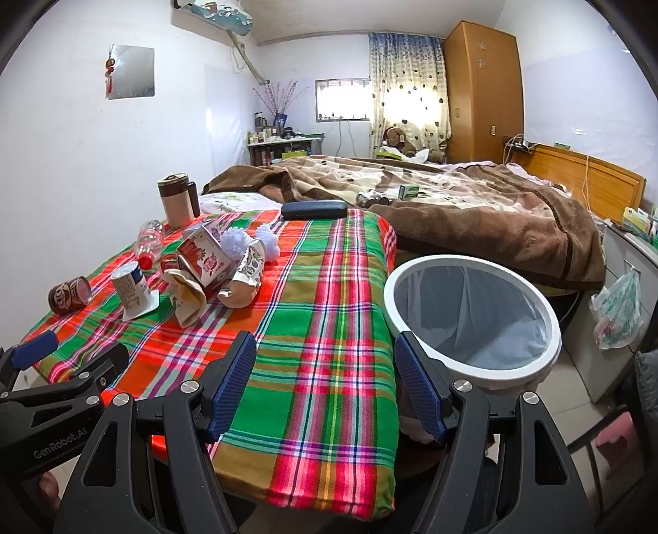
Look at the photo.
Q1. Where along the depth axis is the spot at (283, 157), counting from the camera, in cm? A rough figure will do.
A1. Its depth is about 245 cm.

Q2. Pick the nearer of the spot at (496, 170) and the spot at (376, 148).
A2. The spot at (496, 170) is in front.

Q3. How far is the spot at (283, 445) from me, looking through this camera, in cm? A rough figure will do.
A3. The camera is 14 cm from the spot at (283, 445).

